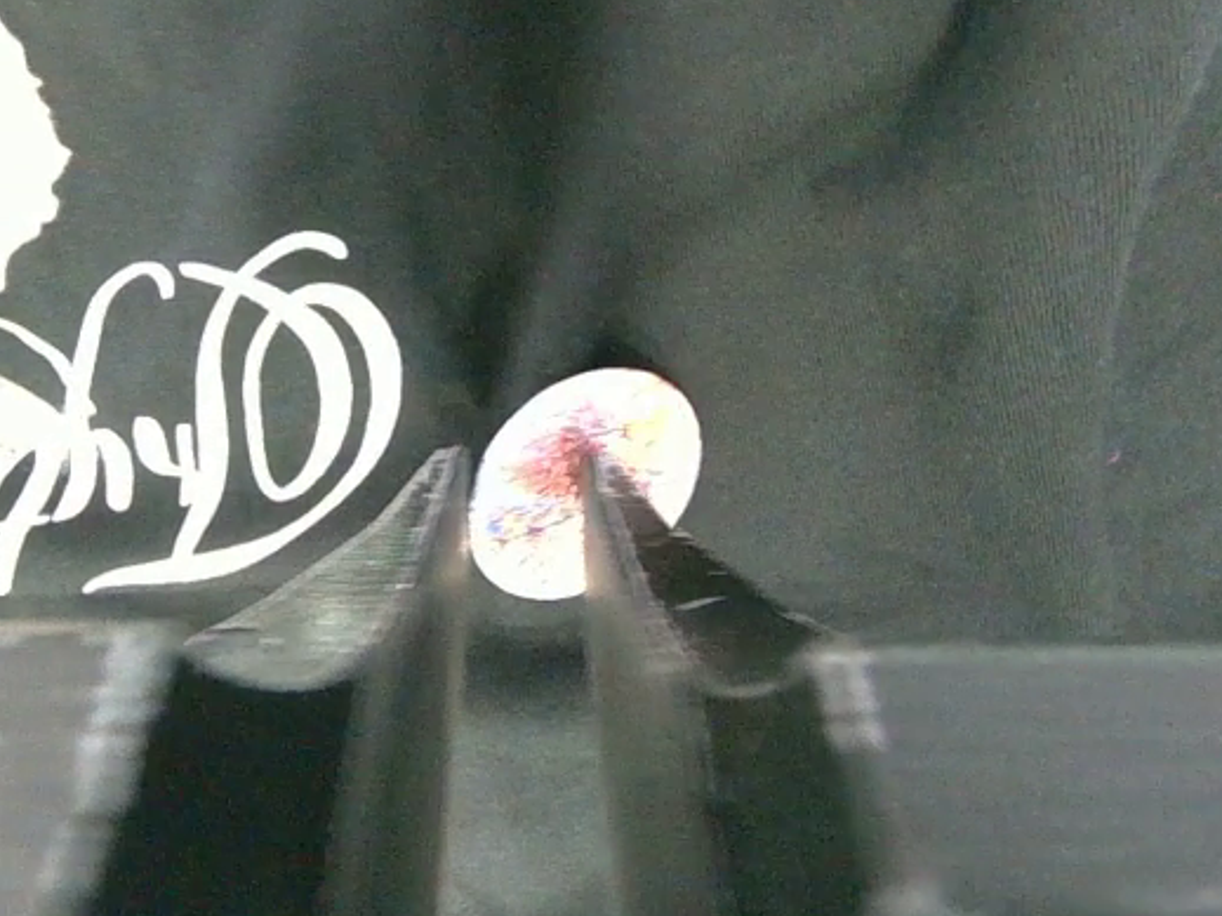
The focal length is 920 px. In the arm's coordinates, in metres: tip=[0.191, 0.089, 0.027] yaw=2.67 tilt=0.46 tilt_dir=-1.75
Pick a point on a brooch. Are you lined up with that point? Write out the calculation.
Brooch: pixel (646, 436)
Where the gripper would land: (525, 472)
Gap right in the image ≈ 0.019 m
Gap up in the image ≈ 0.005 m
Image right, in the arm's axes = (cos(yaw), sin(yaw)) = (cos(2.67), sin(2.67)) = (-0.891, 0.454)
Image up, in the arm's axes = (-sin(yaw), cos(yaw)) = (-0.454, -0.891)
Move = gap right * image right + gap up * image up = 0.019 * (-0.891, 0.454) + 0.005 * (-0.454, -0.891) = (-0.019, 0.004) m
New position = tip + move = (0.191, 0.089) + (-0.019, 0.004) = (0.172, 0.093) m
Distance to move = sqrt((-0.019)^2 + 0.004^2) = 0.019 m
Lined up (within 0.02 m)? 0.019 < 0.02, so yes
